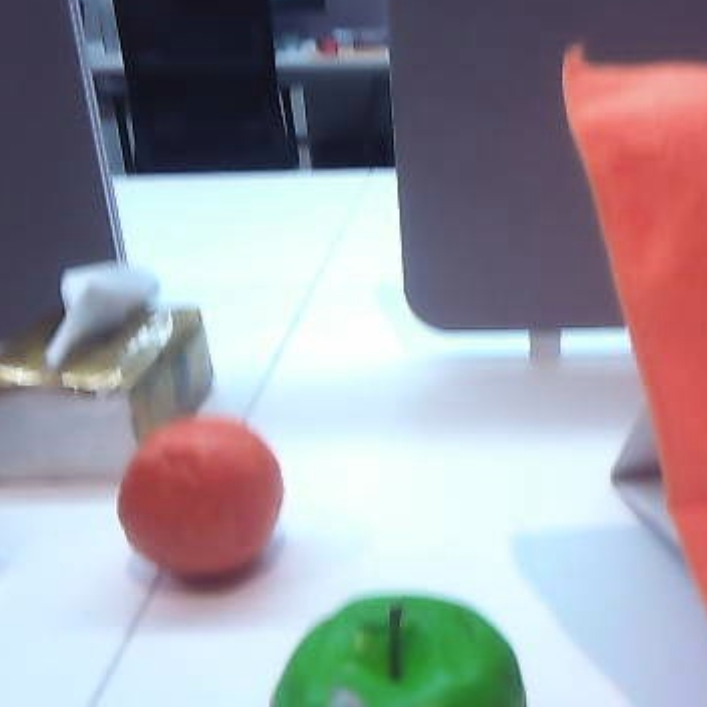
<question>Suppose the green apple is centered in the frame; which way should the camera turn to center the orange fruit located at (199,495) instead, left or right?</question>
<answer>Left.</answer>
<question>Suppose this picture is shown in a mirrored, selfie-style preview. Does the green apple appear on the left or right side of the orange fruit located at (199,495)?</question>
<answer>Left.</answer>
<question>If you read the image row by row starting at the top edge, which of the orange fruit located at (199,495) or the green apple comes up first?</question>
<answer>The orange fruit.</answer>
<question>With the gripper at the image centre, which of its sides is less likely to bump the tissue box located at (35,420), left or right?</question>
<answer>Right.</answer>
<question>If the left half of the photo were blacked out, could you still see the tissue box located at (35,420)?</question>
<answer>No.</answer>
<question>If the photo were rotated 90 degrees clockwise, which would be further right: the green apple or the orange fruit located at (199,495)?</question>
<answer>The orange fruit.</answer>
